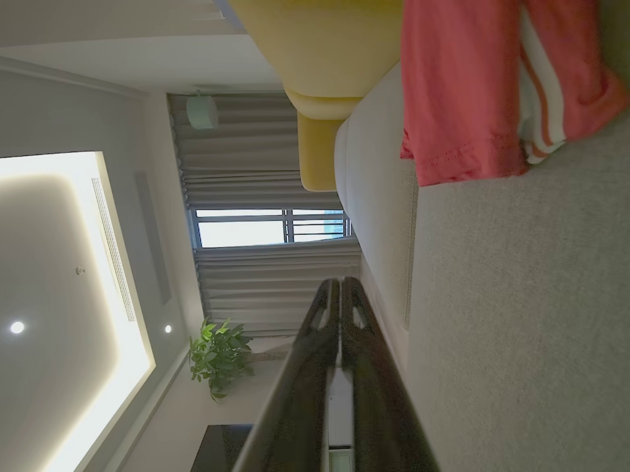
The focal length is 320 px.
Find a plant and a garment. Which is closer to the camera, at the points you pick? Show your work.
Plant: at (218, 354), depth ~ 333.3 cm
Garment: at (512, 90), depth ~ 13.6 cm
Comparison: 13.6 < 333.3
Closer to the camera: garment
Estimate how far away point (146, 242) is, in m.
3.391
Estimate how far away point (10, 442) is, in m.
1.959
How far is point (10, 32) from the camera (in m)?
1.463
